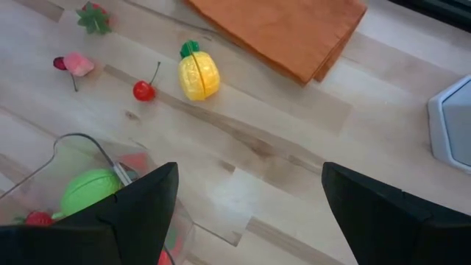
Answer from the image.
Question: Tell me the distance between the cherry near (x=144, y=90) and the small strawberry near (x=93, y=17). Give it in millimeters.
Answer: 118 mm

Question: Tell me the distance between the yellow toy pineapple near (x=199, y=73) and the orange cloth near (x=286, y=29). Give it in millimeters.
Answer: 124 mm

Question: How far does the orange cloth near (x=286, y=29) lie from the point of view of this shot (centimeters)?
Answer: 29.6 cm

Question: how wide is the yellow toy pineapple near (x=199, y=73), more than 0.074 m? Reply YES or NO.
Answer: NO

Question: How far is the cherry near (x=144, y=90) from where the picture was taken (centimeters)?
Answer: 30.1 cm

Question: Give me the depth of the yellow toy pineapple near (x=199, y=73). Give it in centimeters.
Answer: 27.0 cm

